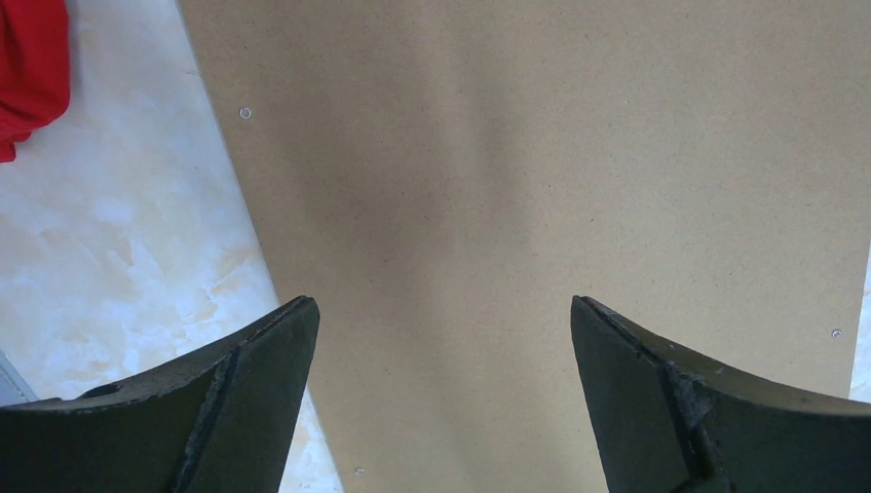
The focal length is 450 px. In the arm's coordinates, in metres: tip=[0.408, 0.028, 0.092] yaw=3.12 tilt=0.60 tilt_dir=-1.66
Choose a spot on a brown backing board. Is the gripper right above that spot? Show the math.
Brown backing board: pixel (509, 154)
Spot straight below the gripper: (436, 247)
Error right in the image ~ 0.033 m
Error up in the image ~ 0.045 m
Image right, in the arm's axes = (cos(yaw), sin(yaw)) = (cos(3.12), sin(3.12)) = (-1.000, 0.022)
Image up, in the arm's axes = (-sin(yaw), cos(yaw)) = (-0.022, -1.000)
Move = error right * image right + error up * image up = 0.033 * (-1.000, 0.022) + 0.045 * (-0.022, -1.000) = (-0.034, -0.044) m
New position = tip + move = (0.408, 0.028) + (-0.034, -0.044) = (0.374, -0.016) m
Length of the move = sqrt((-0.034)**2 + (-0.044)**2) = 0.056 m
Lined up (within 0.02 m)? 0.056 >= 0.02, so no
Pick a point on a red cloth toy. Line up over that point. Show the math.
Red cloth toy: pixel (34, 20)
Spot straight below the gripper: (436, 247)
Error right in the image ~ -0.144 m
Error up in the image ~ 0.094 m
Image right, in the arm's axes = (cos(yaw), sin(yaw)) = (cos(3.12), sin(3.12)) = (-1.000, 0.022)
Image up, in the arm's axes = (-sin(yaw), cos(yaw)) = (-0.022, -1.000)
Move = error right * image right + error up * image up = -0.144 * (-1.000, 0.022) + 0.094 * (-0.022, -1.000) = (0.142, -0.097) m
New position = tip + move = (0.408, 0.028) + (0.142, -0.097) = (0.550, -0.069) m
Length of the move = sqrt(0.142**2 + (-0.097)**2) = 0.172 m
Already lined up (within 0.02 m)? 0.172 >= 0.02, so no
